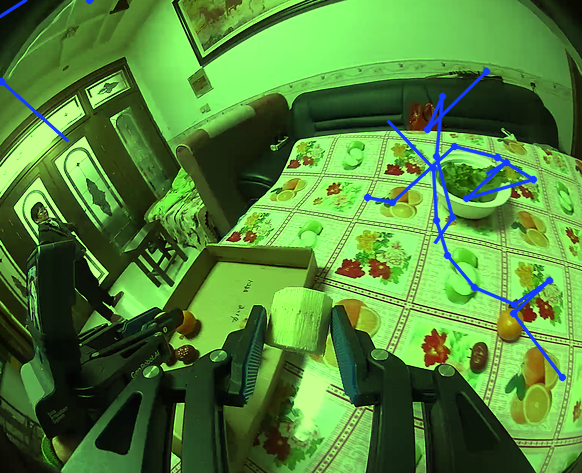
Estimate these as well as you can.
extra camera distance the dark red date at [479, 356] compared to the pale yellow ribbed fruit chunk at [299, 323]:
35 mm
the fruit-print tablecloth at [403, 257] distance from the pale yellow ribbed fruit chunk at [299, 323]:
229 mm
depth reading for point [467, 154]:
300 mm
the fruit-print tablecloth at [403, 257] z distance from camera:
280 mm
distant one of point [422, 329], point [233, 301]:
point [233, 301]
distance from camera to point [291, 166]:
555 mm
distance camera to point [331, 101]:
1331 mm
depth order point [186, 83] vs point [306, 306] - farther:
point [186, 83]
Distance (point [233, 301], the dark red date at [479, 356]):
317 mm
